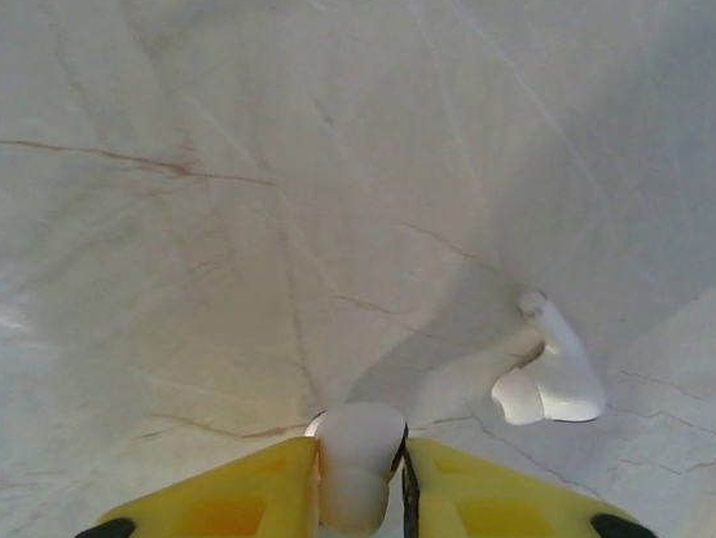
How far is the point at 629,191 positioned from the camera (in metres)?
0.105

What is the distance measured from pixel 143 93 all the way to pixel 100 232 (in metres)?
0.021

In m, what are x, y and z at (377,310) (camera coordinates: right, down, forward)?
(0.004, 0.008, 0.096)

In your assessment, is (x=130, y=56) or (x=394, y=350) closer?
(x=130, y=56)

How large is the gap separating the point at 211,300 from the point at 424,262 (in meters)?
0.039

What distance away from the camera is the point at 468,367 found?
0.110m

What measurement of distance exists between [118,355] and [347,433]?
4.3 centimetres

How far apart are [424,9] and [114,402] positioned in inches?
3.21

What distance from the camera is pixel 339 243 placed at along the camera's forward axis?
0.290 feet

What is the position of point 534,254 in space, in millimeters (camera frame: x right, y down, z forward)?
(36, -3, 104)

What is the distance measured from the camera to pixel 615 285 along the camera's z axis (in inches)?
4.52

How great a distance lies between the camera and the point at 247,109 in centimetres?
7.5

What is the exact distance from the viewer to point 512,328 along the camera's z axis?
110mm

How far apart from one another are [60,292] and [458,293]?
0.229ft

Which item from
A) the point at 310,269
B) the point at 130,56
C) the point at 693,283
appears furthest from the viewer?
the point at 693,283

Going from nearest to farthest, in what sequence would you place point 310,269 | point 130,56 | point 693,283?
point 130,56
point 310,269
point 693,283

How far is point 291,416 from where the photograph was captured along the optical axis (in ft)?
0.327

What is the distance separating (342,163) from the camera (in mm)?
83

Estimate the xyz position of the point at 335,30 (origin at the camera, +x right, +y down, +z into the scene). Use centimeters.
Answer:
(-0.3, -3.5, 7.5)

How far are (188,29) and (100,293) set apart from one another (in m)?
0.041

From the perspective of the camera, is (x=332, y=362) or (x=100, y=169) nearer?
(x=100, y=169)

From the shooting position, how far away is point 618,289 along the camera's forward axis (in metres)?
0.116

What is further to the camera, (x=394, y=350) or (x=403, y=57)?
(x=394, y=350)
